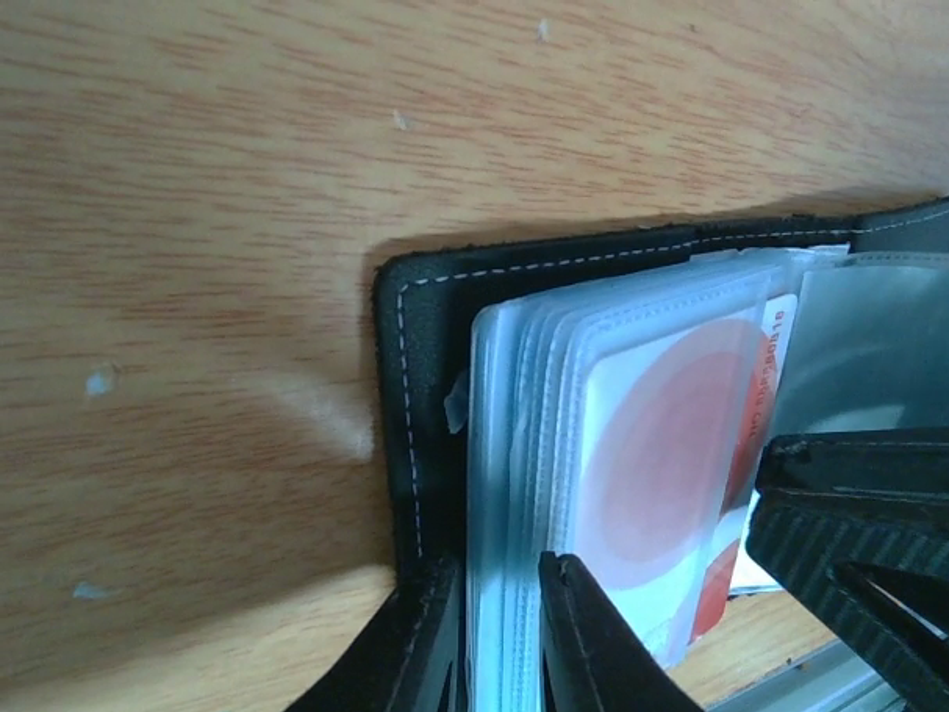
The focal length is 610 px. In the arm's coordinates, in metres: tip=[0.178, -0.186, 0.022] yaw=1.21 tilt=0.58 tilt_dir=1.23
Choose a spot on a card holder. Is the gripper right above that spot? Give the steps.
Card holder: pixel (429, 293)
Spot straight below the gripper: (490, 577)
Offset right in the picture ≈ -0.004 m
Offset up in the picture ≈ 0.045 m
Picture right, in the arm's axes = (cos(yaw), sin(yaw)) = (cos(1.21), sin(1.21)) = (0.353, 0.936)
Picture up, in the arm's axes = (-sin(yaw), cos(yaw)) = (-0.936, 0.353)
Move = offset right × picture right + offset up × picture up = -0.004 × (0.353, 0.936) + 0.045 × (-0.936, 0.353) = (-0.044, 0.012) m
Goal = tip + move = (0.178, -0.186) + (-0.044, 0.012) = (0.134, -0.174) m
Distance to move = √((-0.044)² + 0.012²) = 0.046 m
Lined up (within 0.02 m)? 0.046 ≥ 0.02, so no
